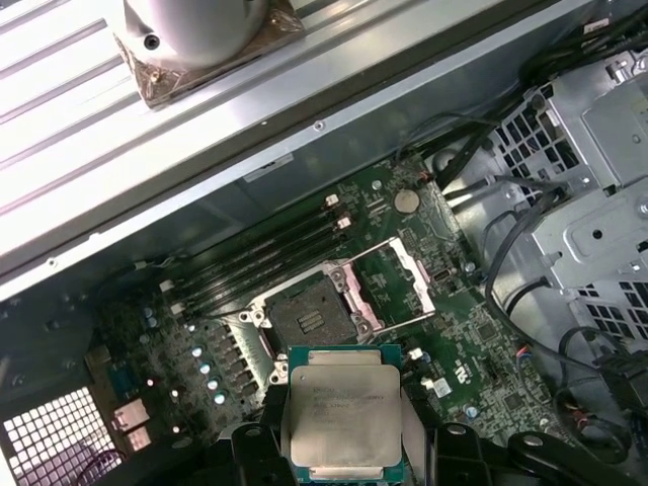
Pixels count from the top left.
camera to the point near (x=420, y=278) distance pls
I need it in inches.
10.9
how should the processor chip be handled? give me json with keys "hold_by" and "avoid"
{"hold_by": "the outer edges", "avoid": "touching the contacts on the underside"}
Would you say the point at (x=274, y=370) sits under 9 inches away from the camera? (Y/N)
N
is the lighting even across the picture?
no, bright at top left, darker inside the case
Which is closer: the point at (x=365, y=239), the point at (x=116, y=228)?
point at (x=116, y=228)
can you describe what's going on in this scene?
a black gripper is holding a processor chip over a green motherboard inside an open metal computer case. the cpu socket on the board is open and empty, with memory slots next to it. black cables and metal brackets run along the right side of the case.
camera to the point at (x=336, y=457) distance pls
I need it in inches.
6.0
